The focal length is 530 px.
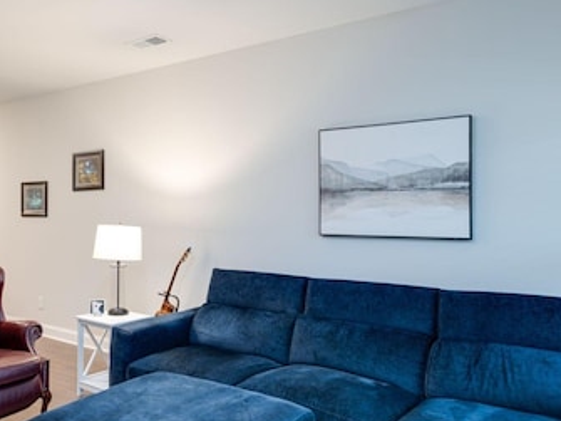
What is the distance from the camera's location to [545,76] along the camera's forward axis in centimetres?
299

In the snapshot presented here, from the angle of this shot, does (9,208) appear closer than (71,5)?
No

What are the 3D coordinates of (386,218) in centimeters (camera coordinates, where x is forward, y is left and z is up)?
(338, -64, -5)

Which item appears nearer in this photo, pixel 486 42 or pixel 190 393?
pixel 190 393

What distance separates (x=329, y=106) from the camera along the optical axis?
11.9ft

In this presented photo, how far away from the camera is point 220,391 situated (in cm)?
239

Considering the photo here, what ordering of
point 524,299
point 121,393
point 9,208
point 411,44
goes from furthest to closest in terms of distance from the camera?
1. point 9,208
2. point 411,44
3. point 524,299
4. point 121,393

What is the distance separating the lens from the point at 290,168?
379 cm

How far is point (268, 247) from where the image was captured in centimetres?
389

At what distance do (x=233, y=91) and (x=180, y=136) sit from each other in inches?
24.6

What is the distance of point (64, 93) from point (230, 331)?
10.7 ft

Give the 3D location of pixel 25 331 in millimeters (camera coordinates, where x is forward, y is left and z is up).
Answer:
(3216, 1631, -770)

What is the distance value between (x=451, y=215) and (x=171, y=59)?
8.21ft

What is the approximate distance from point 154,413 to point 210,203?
2.24 meters

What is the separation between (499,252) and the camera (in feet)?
10.1

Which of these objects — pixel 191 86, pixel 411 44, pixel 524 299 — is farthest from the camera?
pixel 191 86

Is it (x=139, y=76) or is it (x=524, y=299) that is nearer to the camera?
(x=524, y=299)

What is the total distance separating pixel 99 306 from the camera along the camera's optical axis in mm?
3911

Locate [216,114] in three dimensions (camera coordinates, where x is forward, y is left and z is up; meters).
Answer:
(4.13, 0.52, 0.75)

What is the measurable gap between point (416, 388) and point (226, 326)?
47.3 inches

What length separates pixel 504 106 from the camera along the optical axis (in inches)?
121

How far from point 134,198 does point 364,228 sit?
2185 millimetres

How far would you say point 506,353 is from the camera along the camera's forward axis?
2.62m
